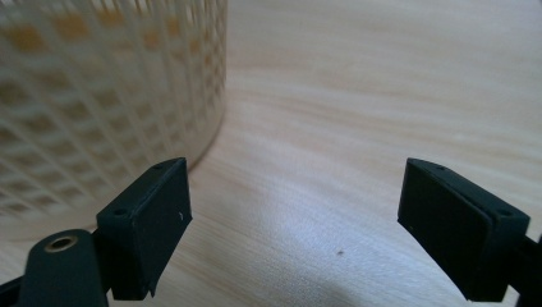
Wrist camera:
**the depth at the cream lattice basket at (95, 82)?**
9.3 centimetres

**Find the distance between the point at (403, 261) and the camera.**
13.6 centimetres

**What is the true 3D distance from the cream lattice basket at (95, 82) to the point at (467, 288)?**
12.3 centimetres

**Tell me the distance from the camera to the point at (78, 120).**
9.7 centimetres

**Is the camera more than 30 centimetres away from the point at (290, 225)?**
no

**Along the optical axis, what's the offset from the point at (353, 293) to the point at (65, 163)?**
-2.3 centimetres

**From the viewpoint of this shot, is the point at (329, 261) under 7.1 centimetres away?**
no

